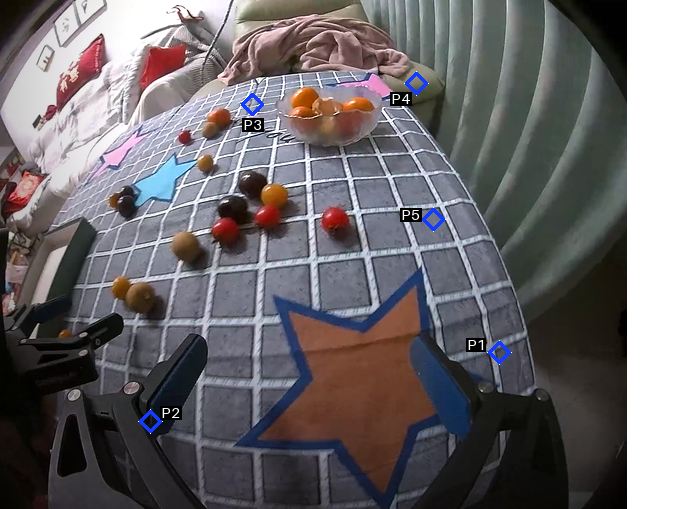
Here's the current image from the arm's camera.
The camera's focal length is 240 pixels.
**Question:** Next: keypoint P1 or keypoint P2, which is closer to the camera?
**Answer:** Keypoint P2

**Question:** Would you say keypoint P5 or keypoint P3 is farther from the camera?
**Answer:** Keypoint P3

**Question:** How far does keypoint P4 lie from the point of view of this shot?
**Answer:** 58.8 cm

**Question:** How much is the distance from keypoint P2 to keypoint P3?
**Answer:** 47.7 cm

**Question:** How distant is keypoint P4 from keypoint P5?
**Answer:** 76.9 cm

